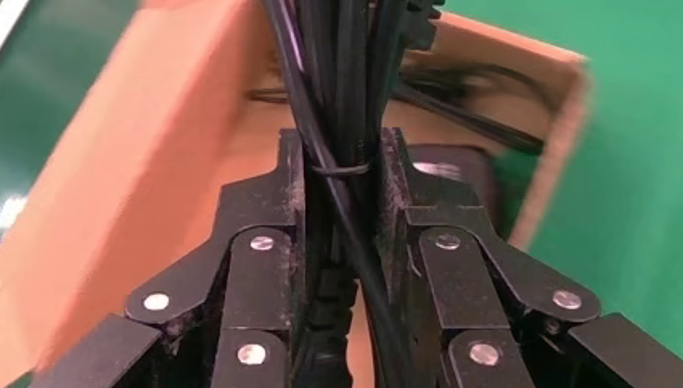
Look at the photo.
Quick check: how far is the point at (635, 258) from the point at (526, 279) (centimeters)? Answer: Taking depth into account, the point at (635, 258) and the point at (526, 279) are 23.7 centimeters apart.
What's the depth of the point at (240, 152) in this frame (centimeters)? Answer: The camera sees the point at (240, 152) at a depth of 39.5 centimeters.
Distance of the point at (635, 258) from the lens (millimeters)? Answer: The range from the camera to the point at (635, 258) is 328 millimeters.
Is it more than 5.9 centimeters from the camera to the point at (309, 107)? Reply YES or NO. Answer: YES
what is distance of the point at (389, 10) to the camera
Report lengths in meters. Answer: The estimated depth of the point at (389, 10) from the camera is 0.144 meters.
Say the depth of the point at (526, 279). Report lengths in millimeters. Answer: The point at (526, 279) has a depth from the camera of 116 millimeters.
